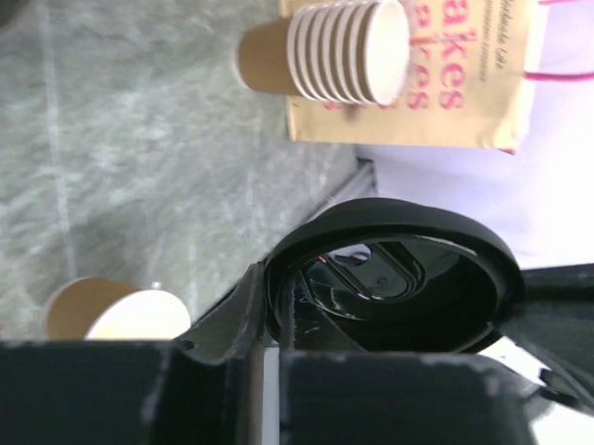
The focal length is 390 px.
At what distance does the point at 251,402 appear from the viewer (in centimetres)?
6.2

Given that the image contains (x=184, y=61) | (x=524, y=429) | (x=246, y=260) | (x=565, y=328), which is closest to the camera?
(x=524, y=429)

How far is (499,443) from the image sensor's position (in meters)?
0.029

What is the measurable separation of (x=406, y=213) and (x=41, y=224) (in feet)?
0.947

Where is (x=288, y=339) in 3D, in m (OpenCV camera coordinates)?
(-0.002, 0.024, 0.078)

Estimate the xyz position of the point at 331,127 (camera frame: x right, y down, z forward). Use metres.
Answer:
(0.043, -0.118, 0.482)

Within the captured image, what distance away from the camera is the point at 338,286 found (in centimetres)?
16.3

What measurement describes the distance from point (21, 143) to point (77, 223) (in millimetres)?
74

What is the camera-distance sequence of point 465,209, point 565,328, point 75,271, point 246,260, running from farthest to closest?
1. point 465,209
2. point 246,260
3. point 75,271
4. point 565,328

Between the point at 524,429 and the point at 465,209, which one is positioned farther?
the point at 465,209

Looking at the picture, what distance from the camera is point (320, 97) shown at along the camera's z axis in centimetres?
38.4

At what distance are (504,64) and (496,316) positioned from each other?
302 mm

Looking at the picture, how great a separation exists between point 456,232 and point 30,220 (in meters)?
0.302

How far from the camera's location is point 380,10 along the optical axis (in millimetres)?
320

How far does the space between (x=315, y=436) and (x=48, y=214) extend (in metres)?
0.331

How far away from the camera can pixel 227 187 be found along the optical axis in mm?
447

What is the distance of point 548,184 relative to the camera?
1.853 feet

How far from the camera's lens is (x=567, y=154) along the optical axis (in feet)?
1.737

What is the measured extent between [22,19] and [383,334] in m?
0.310

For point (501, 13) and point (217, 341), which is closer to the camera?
point (217, 341)

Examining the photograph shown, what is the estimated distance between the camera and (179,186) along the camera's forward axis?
0.391 m

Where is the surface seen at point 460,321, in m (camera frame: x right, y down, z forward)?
(0.066, 0.040, 0.155)

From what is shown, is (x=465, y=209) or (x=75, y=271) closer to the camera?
(x=75, y=271)
